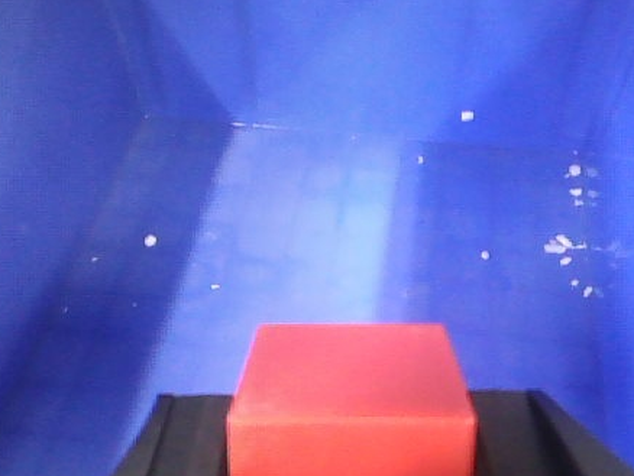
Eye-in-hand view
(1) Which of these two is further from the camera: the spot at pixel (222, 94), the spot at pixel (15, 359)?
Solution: The spot at pixel (222, 94)
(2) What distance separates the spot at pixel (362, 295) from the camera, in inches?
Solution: Approximately 16.4 in
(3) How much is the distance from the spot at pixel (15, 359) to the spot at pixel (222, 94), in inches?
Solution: Approximately 8.5 in
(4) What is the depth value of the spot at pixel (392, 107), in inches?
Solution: Approximately 19.0 in
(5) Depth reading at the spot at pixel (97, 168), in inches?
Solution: Approximately 18.0 in
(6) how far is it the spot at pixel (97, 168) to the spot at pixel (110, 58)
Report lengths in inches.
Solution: Approximately 2.8 in
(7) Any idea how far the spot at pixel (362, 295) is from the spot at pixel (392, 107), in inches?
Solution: Approximately 5.5 in
